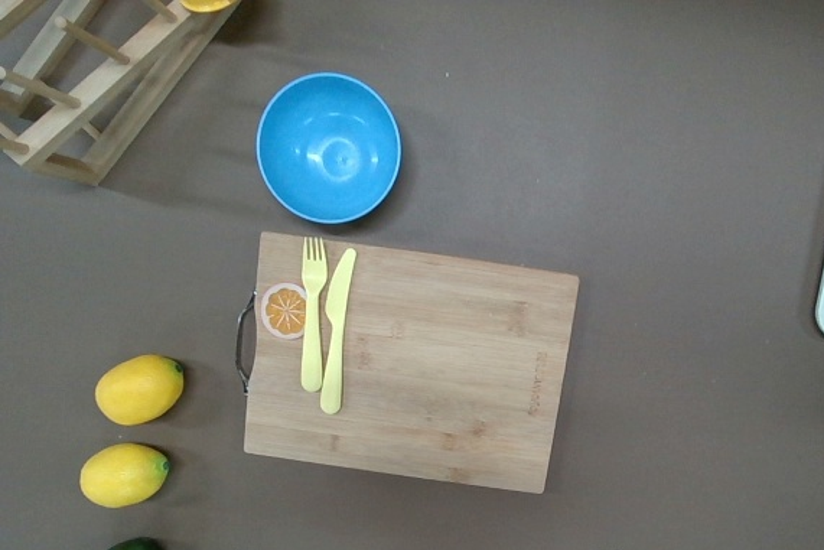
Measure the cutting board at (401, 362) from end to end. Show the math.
Real span ~ 34.4 cm
Opposite edges: (240, 339), (561, 385)
Span in pixels = sqrt((561 - 240)**2 + (385 - 339)**2) = 324 px
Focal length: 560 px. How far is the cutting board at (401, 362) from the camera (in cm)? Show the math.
Distance from the camera = focal length * real span / span in pixels = 560 * 34.4 / 324 = 59.5 cm
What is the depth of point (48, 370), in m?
0.601
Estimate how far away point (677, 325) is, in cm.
59.0
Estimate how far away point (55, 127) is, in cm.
48.3
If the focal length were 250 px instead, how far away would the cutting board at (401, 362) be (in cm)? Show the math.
Distance from the camera = focal length * real span / span in pixels = 250 * 34.4 / 324 = 26.5 cm
